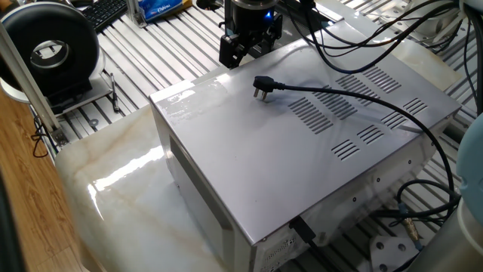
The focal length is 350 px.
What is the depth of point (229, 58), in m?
0.658
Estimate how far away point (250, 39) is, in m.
0.656
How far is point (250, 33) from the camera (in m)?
0.657
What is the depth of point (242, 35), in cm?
64.4
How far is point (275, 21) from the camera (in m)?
0.694
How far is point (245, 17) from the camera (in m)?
0.612
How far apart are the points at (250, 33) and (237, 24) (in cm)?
3.3
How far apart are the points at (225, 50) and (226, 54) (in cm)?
0.9
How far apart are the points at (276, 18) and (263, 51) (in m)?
0.085
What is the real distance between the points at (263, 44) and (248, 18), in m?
0.132
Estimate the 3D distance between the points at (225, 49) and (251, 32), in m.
0.061
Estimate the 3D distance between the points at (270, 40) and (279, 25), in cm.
3.4
